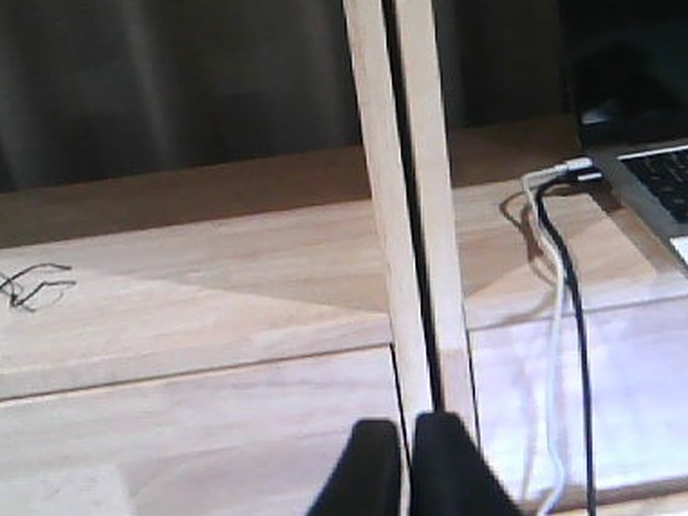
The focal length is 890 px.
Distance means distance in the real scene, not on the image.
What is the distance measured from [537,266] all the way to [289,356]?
15.5cm

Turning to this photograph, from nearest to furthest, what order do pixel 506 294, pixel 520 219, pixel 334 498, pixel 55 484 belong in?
pixel 334 498 → pixel 506 294 → pixel 55 484 → pixel 520 219

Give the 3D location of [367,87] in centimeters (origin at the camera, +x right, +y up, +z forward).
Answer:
(1.2, 8.4, 43.9)

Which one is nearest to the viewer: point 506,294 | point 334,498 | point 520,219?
point 334,498

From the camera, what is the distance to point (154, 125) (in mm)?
836

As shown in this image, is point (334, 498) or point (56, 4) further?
point (56, 4)

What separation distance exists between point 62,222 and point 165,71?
0.194m

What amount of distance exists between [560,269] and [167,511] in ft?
0.902

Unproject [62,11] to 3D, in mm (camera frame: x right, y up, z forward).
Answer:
(-243, 214, 798)

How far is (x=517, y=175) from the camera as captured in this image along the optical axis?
2.149 feet

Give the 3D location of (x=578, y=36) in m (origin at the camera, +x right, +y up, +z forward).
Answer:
(0.171, 0.161, 0.643)

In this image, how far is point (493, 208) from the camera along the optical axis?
60.9 centimetres

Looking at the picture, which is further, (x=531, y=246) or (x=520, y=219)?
(x=520, y=219)

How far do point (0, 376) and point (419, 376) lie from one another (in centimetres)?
23.0

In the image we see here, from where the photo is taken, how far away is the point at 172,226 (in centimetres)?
65.8

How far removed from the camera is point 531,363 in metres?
0.518

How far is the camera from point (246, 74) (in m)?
0.831

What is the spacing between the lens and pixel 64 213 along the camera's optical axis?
71.5 cm

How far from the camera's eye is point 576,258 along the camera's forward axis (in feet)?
1.731

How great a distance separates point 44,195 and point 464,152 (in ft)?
1.139

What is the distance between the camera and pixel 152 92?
823mm

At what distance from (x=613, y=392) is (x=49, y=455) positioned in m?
0.330

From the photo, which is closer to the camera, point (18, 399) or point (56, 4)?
point (18, 399)
